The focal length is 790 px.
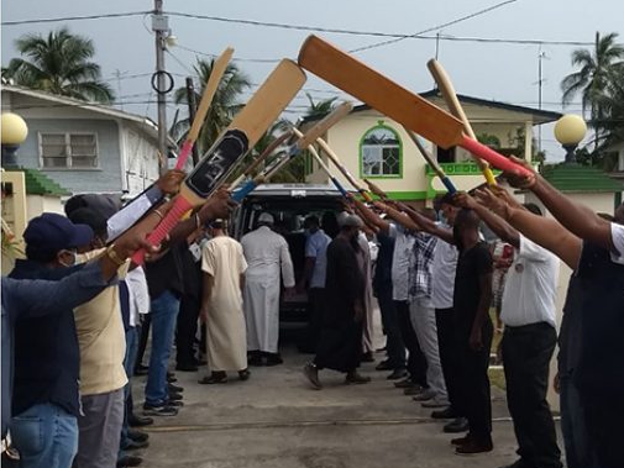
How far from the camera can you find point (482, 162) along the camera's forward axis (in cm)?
312

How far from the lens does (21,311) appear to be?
2.88m

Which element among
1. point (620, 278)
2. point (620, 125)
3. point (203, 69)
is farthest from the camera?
point (620, 125)

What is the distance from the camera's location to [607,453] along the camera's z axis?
11.2 feet

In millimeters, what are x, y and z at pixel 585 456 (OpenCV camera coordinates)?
(1502, 1222, 4276)

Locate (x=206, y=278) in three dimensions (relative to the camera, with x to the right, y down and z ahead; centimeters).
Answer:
(-110, 47, 833)

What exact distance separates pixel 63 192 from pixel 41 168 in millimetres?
16570

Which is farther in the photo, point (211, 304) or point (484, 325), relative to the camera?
point (211, 304)

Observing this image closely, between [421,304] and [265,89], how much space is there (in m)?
4.20

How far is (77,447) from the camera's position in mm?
3279

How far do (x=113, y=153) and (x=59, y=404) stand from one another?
2415 centimetres

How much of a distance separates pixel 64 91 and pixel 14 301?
109 feet

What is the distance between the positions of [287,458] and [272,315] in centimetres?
387

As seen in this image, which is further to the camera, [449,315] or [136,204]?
[449,315]

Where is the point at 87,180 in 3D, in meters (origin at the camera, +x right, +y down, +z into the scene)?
(-7.33, -1.72, 26.11)

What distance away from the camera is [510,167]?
9.78ft

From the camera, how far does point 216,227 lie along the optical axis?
27.8ft

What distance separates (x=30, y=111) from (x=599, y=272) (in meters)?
24.2

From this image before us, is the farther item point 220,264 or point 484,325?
point 220,264

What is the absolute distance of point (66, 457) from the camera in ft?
10.4

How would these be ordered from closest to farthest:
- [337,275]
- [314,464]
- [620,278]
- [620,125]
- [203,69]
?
[620,278] < [314,464] < [337,275] < [203,69] < [620,125]

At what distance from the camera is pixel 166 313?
6993 millimetres

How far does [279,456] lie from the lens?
5.64m
